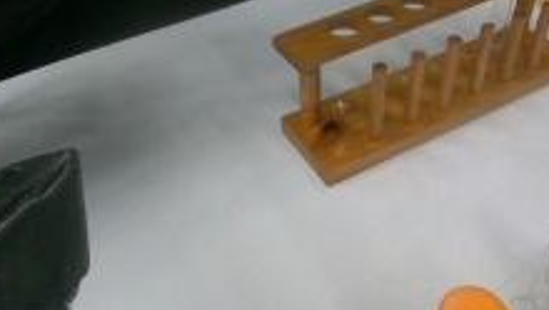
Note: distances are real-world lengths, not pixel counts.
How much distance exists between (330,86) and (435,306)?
0.686ft

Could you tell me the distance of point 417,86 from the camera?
14.09 inches

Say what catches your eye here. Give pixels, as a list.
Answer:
- varnished wooden rack (427, 71)

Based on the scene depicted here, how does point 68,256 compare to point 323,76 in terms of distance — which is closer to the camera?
point 68,256

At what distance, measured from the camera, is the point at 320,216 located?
0.349m

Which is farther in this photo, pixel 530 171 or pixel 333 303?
pixel 530 171

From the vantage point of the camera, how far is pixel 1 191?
7.3 cm

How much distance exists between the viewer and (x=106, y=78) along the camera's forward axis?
0.481 meters

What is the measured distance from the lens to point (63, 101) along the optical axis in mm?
464

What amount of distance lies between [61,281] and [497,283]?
0.278 metres

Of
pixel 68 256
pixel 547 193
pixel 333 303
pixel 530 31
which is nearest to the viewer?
pixel 68 256

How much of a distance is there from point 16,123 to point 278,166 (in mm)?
223

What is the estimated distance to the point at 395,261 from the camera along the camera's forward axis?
31.9 cm

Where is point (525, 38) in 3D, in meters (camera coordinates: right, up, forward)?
(0.200, 0.092, 0.422)

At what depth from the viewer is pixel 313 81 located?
360 millimetres

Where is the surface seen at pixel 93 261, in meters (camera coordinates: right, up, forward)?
(-0.110, -0.065, 0.338)

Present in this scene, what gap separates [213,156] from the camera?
39.9 centimetres

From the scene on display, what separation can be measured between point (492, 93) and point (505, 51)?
32 millimetres
